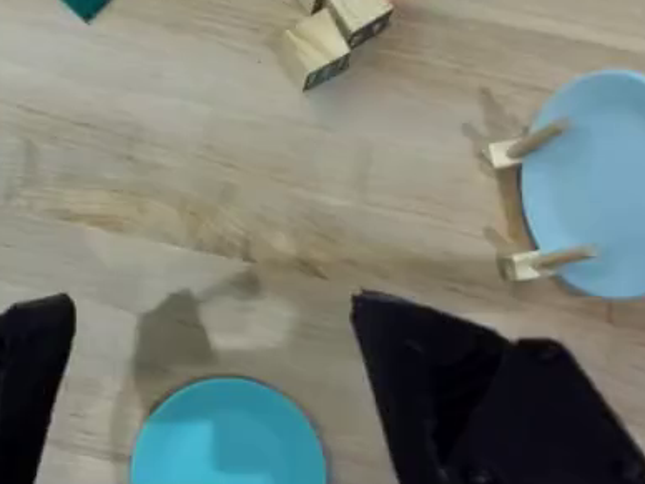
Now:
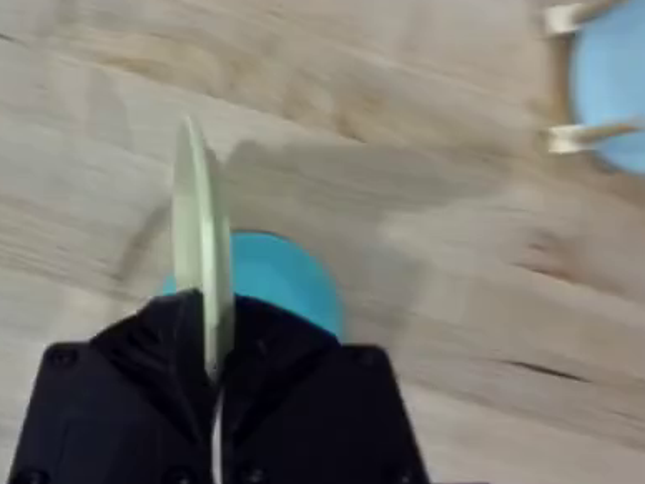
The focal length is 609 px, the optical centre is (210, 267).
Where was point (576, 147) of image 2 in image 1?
[538, 272]
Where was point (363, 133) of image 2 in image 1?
[325, 271]
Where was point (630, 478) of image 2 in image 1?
out of view
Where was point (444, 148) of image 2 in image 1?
[408, 281]
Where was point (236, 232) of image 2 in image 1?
[206, 377]
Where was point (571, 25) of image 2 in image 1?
[511, 159]
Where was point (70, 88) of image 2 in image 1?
[36, 246]
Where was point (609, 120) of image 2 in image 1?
[563, 247]
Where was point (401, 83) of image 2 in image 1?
[358, 221]
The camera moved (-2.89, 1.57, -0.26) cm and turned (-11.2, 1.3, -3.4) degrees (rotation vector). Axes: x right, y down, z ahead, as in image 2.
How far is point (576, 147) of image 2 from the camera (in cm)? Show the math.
In image 1: (538, 272)
Lens distortion: small
With the camera's turn undone = (538, 272) rotated by (11.2, -1.3, 3.4) degrees = (528, 172)
Shift in x = 528 - 576 = -48 px
Pixels from centre = 528 - 210 = 318 px
Depth = (focal length × move right - pixels from centre × move ahead) / shift = (609 × (-2.89) - 318 × (-0.26)) / (-48) = (-1760.01 - (-82.68)) / (-48) = -1677.33 / (-48) = 34.9 cm
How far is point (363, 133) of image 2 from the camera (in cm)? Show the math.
In image 1: (325, 271)
Lens distortion: small
With the camera's turn undone = (325, 271) rotated by (11.2, -1.3, 3.4) degrees = (316, 157)
Shift in x = 316 - 363 = -47 px
Pixels from centre = 316 - 210 = 106 px
Depth = (focal length × move right - pixels from centre × move ahead) / shift = (609 × (-2.89) - 106 × (-0.26)) / (-47) = (-1760.01 - (-27.56)) / (-47) = -1732.45 / (-47) = 36.9 cm
